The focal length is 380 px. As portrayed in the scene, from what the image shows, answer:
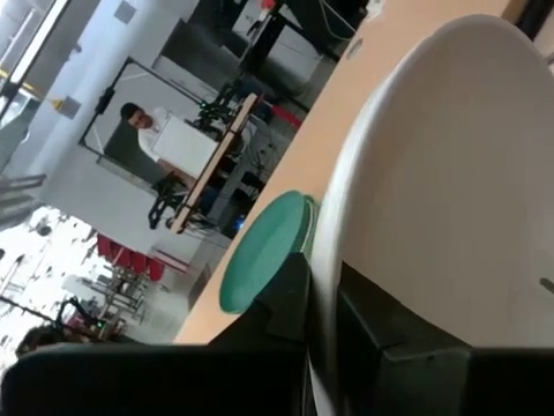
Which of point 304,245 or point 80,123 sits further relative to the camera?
point 80,123

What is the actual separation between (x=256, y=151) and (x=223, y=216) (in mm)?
771

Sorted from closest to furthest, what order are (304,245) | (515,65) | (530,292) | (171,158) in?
(515,65)
(530,292)
(304,245)
(171,158)

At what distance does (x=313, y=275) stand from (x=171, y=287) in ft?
15.76

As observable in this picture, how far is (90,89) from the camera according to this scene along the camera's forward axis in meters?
4.08

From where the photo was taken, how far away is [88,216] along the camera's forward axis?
4351mm

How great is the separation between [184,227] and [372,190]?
118.03 inches

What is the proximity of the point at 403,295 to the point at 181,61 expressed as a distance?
169.73 inches

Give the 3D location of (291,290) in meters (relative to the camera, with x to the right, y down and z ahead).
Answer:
(0.003, 0.018, 0.081)

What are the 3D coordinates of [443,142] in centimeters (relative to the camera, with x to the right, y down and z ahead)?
(6.5, -2.5, 14.6)

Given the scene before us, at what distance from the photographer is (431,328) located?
6.4cm

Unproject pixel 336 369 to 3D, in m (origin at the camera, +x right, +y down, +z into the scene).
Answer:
(0.013, 0.035, 0.081)

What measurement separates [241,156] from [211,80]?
1225mm

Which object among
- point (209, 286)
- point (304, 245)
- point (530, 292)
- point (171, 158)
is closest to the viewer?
point (530, 292)

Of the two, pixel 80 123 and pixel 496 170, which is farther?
pixel 80 123

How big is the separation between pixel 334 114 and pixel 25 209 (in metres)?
4.38

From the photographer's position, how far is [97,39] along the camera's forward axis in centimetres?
401.8

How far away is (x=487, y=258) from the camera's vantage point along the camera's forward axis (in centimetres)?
17.1

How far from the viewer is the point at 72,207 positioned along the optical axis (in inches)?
168.94

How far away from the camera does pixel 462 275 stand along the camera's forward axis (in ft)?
0.53

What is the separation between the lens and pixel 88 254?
4.35m

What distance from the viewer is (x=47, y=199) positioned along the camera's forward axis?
13.784ft
